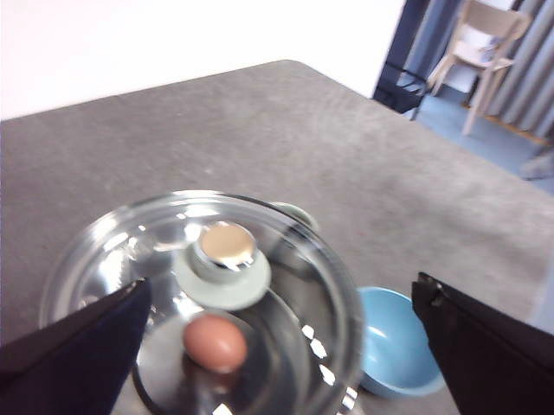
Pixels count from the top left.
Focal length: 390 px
1. Find the gripper displacement, left-right and up-down in the camera view, that aligns it with the lid at pixel x=299, y=324.
Right 16 mm and down 173 mm
2. Estimate how far the brown egg at pixel x=214, y=341 sits to the left or right of the gripper tips.
Left 16 mm
3. Along the tool's pointing axis, how far past the tip is the lid at pixel x=299, y=324?
210 mm
4. Estimate the distance between the camera and the brown egg at pixel x=214, y=341.
92 mm
